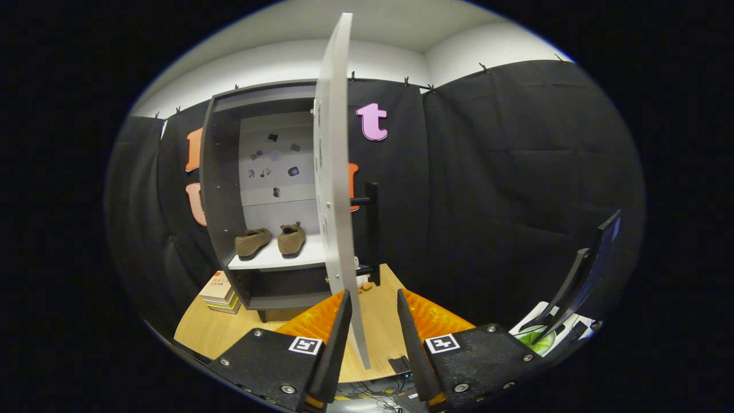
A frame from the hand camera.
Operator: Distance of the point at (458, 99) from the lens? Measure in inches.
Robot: Somewhere near 30 inches.
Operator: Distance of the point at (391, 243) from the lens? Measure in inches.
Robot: Somewhere near 42 inches.
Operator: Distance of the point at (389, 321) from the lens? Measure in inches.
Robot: Somewhere near 22 inches.
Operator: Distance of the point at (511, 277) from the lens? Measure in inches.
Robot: Somewhere near 25 inches.
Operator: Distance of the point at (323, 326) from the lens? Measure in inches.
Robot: Somewhere near 4 inches.
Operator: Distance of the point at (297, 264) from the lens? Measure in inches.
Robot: Somewhere near 19 inches.
